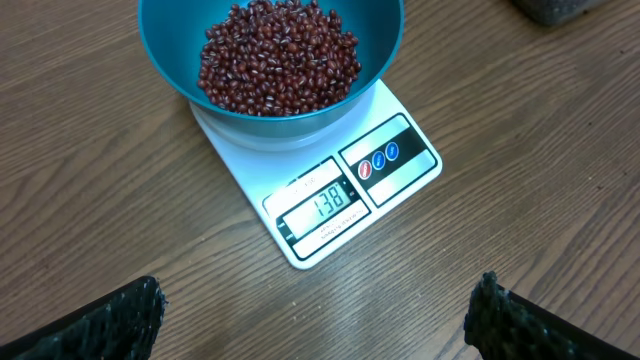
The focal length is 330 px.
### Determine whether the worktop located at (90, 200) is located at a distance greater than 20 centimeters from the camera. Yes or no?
Yes.

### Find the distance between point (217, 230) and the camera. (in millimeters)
It's roughly 260 millimeters from the lens.

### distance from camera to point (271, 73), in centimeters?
I'd say 24.0 centimeters.

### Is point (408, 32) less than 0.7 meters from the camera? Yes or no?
Yes.

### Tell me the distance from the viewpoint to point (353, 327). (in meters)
Somewhere near 0.245 meters.

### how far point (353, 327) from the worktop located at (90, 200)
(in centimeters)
approx 23.3 centimeters

